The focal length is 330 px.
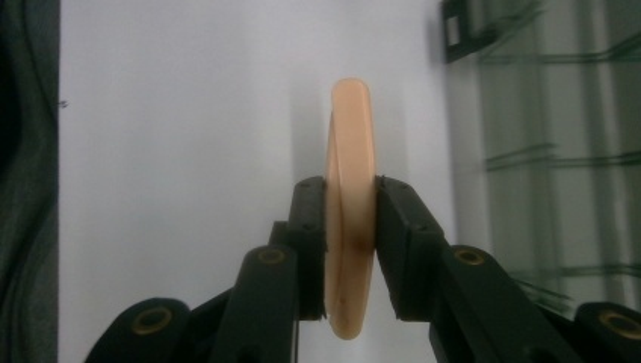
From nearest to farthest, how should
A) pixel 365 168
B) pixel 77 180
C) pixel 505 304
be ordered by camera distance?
pixel 505 304
pixel 365 168
pixel 77 180

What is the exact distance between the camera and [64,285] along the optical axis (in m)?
0.136

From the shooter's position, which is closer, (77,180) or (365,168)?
(365,168)

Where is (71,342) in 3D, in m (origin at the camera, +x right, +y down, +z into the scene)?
(-0.103, 0.067, 0.135)

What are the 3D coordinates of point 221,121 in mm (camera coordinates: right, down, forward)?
(-42, -26, 142)

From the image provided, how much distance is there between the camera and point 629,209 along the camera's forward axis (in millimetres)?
143

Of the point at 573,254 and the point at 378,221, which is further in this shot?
the point at 573,254

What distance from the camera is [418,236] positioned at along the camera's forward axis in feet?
0.223

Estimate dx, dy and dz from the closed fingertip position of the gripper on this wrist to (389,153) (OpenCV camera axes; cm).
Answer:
(2.2, -1.9, 3.2)

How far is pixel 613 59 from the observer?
146 millimetres

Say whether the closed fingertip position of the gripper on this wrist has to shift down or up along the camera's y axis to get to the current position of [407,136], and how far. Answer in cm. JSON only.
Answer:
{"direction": "up", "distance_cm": 2.6}

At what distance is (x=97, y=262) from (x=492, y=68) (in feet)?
0.628

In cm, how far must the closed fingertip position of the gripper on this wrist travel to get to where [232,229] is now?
5.5

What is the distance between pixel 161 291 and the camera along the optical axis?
0.137 meters

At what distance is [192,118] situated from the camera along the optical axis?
141 millimetres

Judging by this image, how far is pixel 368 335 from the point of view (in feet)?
0.459

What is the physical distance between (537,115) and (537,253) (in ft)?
0.202

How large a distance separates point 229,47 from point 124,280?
109 mm

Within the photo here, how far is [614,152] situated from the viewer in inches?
5.77

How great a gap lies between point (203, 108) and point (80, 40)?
61 millimetres

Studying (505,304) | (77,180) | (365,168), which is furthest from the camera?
(77,180)

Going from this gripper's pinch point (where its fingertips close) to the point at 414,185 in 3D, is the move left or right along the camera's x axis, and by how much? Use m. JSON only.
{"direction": "right", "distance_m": 0.033}

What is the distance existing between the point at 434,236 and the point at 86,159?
0.469 feet

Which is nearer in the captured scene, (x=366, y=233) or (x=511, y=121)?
(x=366, y=233)

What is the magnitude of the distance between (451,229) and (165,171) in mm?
126

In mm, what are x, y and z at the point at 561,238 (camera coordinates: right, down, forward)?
(107, 25, 145)

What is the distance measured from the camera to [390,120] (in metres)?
0.145
